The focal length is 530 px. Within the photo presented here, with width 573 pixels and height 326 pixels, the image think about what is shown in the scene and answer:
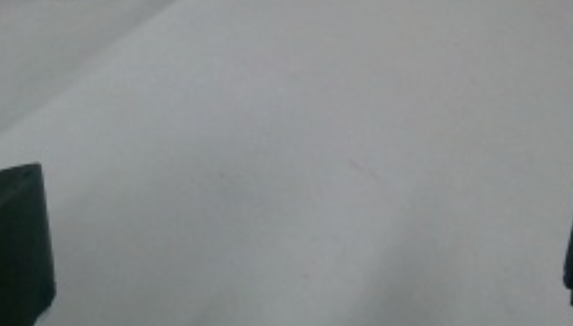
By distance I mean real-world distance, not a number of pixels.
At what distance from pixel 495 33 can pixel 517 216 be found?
9.1cm

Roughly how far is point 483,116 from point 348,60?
0.173 feet

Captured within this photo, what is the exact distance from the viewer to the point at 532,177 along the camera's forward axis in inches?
7.07

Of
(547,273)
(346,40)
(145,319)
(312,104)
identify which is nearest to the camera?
(145,319)

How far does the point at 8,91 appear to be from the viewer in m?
0.170

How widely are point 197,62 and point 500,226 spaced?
115 millimetres

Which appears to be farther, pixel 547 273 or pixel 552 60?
pixel 552 60

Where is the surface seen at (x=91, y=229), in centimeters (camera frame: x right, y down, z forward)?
(-5.4, 1.8, 14.6)

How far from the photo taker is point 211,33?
0.201m

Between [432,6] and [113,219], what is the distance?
16.1cm

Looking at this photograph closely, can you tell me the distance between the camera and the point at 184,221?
0.152m

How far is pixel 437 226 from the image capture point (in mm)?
163

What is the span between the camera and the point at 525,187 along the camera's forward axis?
17.7 cm

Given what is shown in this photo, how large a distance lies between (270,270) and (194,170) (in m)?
0.040

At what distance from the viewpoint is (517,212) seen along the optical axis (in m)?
0.170

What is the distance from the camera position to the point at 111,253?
14.2 centimetres

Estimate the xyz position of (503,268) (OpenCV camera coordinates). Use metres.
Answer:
(0.062, 0.030, 0.157)

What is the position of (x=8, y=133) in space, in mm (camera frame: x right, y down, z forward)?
(-87, -9, 161)

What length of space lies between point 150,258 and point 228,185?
0.032 meters

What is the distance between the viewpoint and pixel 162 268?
142 millimetres

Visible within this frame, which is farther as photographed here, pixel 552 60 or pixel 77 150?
pixel 552 60

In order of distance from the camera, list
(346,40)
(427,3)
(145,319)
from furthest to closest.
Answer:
(427,3), (346,40), (145,319)

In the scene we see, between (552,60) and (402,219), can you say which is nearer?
(402,219)
